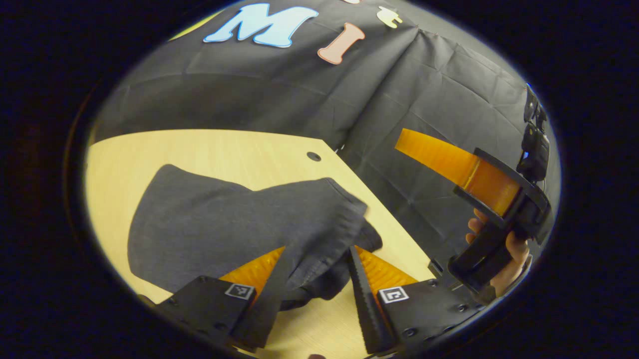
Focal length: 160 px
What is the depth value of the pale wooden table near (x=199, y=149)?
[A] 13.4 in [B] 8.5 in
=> A
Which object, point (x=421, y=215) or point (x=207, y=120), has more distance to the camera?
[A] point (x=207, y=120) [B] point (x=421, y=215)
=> B
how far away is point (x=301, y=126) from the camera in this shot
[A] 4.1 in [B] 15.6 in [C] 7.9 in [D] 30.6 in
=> D
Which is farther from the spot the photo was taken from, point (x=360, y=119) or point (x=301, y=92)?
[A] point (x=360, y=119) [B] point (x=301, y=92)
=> A
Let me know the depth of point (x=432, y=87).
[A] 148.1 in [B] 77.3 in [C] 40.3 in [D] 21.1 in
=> D
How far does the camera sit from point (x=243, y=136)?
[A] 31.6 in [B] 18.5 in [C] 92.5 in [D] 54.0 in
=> B
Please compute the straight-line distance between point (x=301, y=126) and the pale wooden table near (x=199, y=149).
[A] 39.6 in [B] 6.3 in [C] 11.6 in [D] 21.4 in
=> D
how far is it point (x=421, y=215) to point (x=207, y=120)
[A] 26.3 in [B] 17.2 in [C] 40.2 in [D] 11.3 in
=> C
